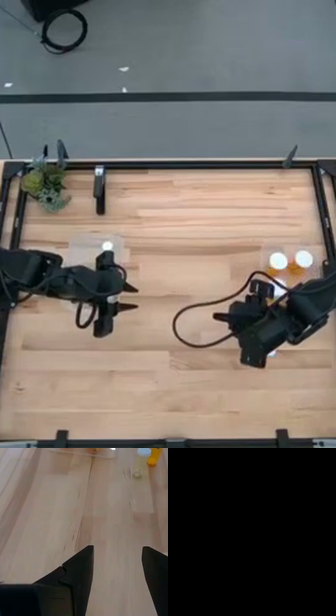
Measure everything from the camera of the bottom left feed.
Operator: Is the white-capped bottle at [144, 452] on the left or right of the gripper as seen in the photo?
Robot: right
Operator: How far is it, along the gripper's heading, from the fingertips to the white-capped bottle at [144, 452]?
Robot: roughly 24.7 cm
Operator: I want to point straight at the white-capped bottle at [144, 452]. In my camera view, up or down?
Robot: up
